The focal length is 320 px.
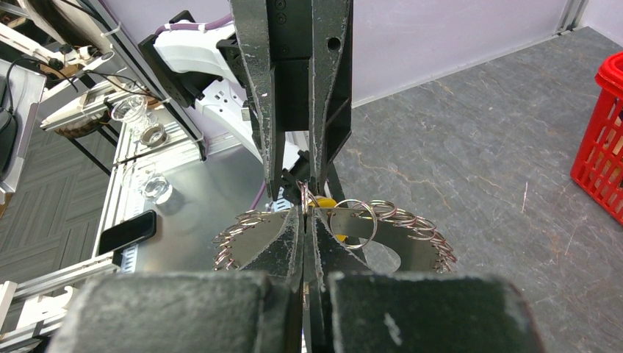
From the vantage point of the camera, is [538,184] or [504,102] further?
[504,102]

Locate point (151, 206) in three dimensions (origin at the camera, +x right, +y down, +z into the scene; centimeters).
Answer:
(-40.3, 7.4, 80.1)

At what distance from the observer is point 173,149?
2.979 ft

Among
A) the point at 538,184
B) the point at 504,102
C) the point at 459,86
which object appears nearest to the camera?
the point at 538,184

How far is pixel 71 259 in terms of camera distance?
186.1cm

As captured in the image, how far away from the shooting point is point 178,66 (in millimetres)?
465

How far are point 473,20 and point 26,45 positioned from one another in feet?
4.35

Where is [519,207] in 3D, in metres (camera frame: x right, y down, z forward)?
(0.378, 0.055, 0.566)

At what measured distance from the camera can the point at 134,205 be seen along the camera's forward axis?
2.680 ft

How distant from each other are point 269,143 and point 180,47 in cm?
33.9

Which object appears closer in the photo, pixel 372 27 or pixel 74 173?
pixel 372 27

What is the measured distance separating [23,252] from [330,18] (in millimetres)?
2656

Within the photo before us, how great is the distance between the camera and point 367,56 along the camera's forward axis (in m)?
0.79

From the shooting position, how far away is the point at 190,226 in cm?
73.0

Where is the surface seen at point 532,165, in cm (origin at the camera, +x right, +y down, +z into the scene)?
(42.9, -2.2, 60.6)

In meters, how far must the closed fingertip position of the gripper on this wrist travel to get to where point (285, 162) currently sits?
0.41

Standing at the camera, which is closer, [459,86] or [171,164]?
[459,86]

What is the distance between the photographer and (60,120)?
1.15 metres

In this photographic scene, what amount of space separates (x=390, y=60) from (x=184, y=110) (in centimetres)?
54.0

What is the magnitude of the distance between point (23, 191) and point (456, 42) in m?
3.04

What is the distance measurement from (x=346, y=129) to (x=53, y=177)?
292.9 cm

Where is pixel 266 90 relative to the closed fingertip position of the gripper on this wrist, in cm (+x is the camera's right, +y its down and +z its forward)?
(-2.2, -6.4, 2.1)

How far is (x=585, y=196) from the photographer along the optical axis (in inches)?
21.59

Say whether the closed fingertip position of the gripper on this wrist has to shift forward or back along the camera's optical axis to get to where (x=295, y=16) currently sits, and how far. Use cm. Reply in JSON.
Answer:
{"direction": "forward", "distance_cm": 3.2}

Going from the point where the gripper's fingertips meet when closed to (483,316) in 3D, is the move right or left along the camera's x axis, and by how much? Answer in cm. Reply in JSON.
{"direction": "right", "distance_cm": 1.9}

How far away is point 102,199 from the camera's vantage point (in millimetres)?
2093

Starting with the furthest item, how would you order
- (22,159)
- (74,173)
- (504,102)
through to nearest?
(74,173)
(504,102)
(22,159)
